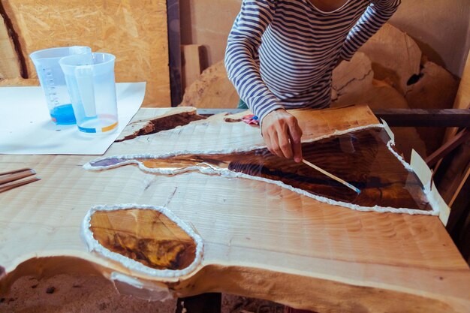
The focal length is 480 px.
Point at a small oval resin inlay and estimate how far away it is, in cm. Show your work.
Location: (144, 237)
Endpoints: (90, 219), (195, 254)
Size in pixels = sqrt((195 - 90)**2 + (254 - 219)**2) = 111 px
Actual size ~ 18.7 cm
Depth = focal length * actual size / size in pixels = 480 * 18.7 / 111 = 80.9 cm
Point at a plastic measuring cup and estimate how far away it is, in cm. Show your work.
Location: (91, 91)
Endpoints: (84, 54), (100, 132)
Size in pixels = sqrt((100 - 84)**2 + (132 - 54)**2) = 80 px
Actual size ~ 18.5 cm
Depth = focal length * actual size / size in pixels = 480 * 18.5 / 80 = 111.0 cm
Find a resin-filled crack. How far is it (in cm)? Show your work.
Location: (326, 154)
Endpoints: (88, 163), (419, 181)
Size in pixels = sqrt((419 - 88)**2 + (181 - 163)**2) = 331 px
Actual size ~ 68.2 cm
Depth = focal length * actual size / size in pixels = 480 * 68.2 / 331 = 98.9 cm
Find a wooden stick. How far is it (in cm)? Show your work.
Location: (332, 176)
Endpoints: (302, 159), (360, 191)
Size in pixels = sqrt((360 - 302)**2 + (191 - 159)**2) = 66 px
Actual size ~ 13.2 cm
Depth = focal length * actual size / size in pixels = 480 * 13.2 / 66 = 96.0 cm
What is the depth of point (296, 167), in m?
0.987
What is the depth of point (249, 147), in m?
1.053
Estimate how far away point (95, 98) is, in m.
1.104
